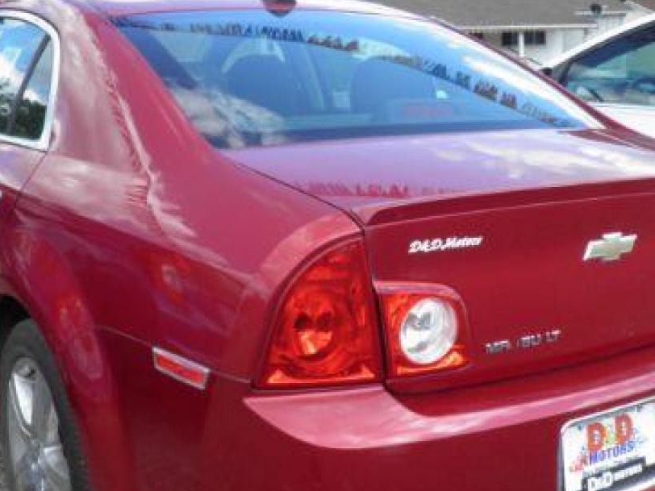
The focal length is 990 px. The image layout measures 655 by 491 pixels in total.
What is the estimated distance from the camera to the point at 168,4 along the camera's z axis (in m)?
2.93

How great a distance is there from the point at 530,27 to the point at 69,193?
5041 centimetres

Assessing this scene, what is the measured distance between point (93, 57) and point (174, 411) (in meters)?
1.05

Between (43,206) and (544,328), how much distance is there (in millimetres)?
1255

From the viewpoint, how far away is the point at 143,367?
6.72 feet

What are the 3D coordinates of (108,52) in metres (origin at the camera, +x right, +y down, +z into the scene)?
(-0.56, -0.49, 2.55)

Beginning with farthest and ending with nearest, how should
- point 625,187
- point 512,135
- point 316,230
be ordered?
point 512,135, point 625,187, point 316,230

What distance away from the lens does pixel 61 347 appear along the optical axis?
2282 millimetres

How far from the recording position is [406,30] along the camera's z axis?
10.5 feet

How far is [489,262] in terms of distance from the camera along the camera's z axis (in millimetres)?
1975

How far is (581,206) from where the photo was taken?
2.10 m

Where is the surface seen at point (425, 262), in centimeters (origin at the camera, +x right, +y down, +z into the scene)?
(19, 3, 190)

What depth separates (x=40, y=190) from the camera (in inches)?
98.9

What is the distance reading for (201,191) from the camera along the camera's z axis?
2075 millimetres

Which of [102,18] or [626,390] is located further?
[102,18]

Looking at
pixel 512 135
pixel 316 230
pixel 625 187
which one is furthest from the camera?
pixel 512 135

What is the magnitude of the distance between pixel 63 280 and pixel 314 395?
78 centimetres

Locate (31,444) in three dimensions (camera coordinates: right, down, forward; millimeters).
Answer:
(-813, 545, 2680)

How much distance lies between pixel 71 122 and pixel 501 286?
1.21 metres

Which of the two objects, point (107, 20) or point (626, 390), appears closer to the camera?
point (626, 390)

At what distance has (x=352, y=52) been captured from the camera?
9.57 feet

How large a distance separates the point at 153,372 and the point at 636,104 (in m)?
3.26
